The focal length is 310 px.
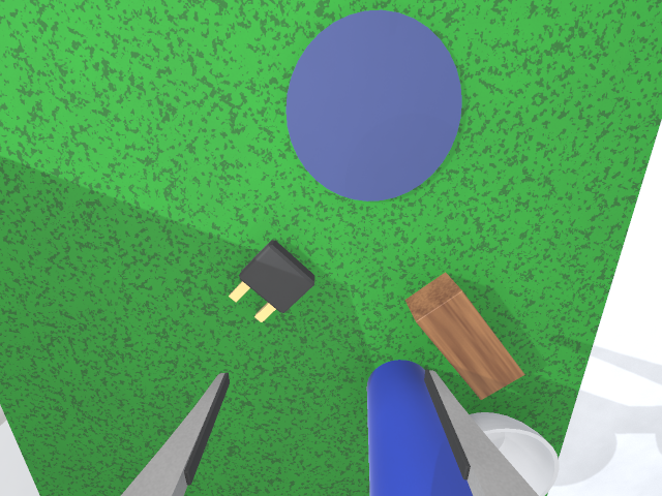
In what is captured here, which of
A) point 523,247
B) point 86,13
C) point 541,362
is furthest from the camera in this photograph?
point 541,362

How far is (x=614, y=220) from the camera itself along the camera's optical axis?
200 millimetres

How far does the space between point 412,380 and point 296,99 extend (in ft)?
0.616

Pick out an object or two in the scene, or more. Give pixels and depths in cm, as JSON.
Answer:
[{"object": "block", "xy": [462, 336], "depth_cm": 19.3}, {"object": "charger", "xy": [274, 279], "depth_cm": 19.5}, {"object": "coaster", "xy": [373, 105], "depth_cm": 17.3}, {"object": "cup", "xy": [408, 437], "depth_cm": 16.6}]

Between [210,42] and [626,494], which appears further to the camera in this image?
[626,494]

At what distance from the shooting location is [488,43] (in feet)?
0.551

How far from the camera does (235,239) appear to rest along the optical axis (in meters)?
0.201

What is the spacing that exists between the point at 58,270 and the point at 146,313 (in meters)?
0.061

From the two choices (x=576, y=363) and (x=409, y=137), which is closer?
(x=409, y=137)

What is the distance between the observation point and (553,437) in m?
0.258

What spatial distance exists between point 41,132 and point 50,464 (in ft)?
0.882

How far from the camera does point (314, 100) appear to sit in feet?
0.565

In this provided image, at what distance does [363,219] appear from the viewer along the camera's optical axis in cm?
19.8

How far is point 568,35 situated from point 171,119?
220mm

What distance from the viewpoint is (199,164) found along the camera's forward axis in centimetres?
18.6

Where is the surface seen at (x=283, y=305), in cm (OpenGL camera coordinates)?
(-3.0, -3.7, -20.1)

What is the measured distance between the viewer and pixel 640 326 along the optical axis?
22.7 cm

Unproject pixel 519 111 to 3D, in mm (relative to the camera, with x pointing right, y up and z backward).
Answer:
(107, 78, -179)
